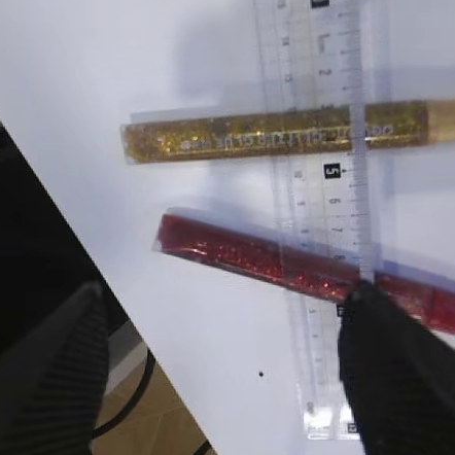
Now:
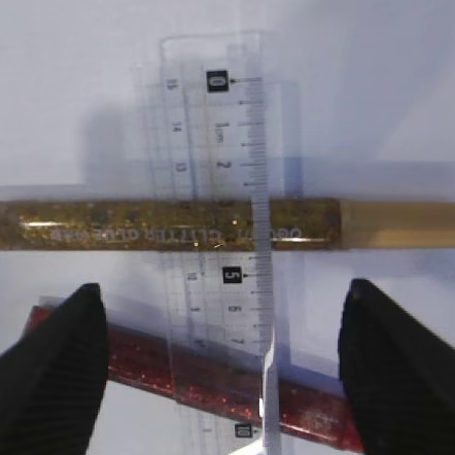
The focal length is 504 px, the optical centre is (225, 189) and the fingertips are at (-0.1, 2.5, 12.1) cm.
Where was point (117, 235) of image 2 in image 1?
[235, 142]
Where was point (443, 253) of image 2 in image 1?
out of view
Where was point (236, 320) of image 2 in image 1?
[336, 211]
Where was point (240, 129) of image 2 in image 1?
[339, 38]
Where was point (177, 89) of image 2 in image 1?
[286, 7]
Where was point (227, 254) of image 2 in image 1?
[328, 153]
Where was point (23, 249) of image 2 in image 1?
[158, 161]
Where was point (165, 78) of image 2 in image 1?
out of view
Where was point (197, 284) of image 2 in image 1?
[302, 181]
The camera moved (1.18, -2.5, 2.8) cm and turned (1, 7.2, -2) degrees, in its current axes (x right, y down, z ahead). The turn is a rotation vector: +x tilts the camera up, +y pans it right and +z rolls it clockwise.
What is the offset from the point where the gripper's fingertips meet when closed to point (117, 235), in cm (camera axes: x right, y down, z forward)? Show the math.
In image 1: (235, 142)
Lens distortion: small
Without the rotation = (235, 142) rotated by (-1, -7.2, 2) degrees = (173, 150)
Disparity in y = 150 - 235 = -85 px
Pixels from centre = 150 - 189 = -39 px
Depth = (focal length * move down - pixels from centre * move ahead) / disparity = (504 * (-2.5) - (-39) * 2.8) / (-85) = (-1260 - (-109.2)) / (-85) = -1150.8 / (-85) = 13.5 cm
Right of the camera = (x - centre x) * depth / focal length = (117 - 225) * 13.5 / 504 = -2.9 cm
Down from the camera = (y - centre y) * depth / focal length = (235 - 189) * 13.5 / 504 = 1.2 cm
Offset = (right, down, depth) - fingertips = (-2.9, 1.2, 13.5) - (-0.1, 2.5, 12.1) = (-2.8, -1.3, 1.4) cm
Between the fingers? no
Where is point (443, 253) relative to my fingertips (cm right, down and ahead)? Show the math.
In image 1: out of view, so can't triangulate
Estimated depth: about 13.8 cm
Right of the camera = (x - centre x) * depth / focal length = (443 - 225) * 13.8 / 504 = 6.0 cm
Down from the camera = (y - centre y) * depth / focal length = (253 - 189) * 13.8 / 504 = 1.8 cm
Offset = (right, down, depth) - fingertips = (6.0, 1.8, 13.8) - (-0.1, 2.5, 12.1) = (6.1, -0.7, 1.7) cm
Between the fingers? no
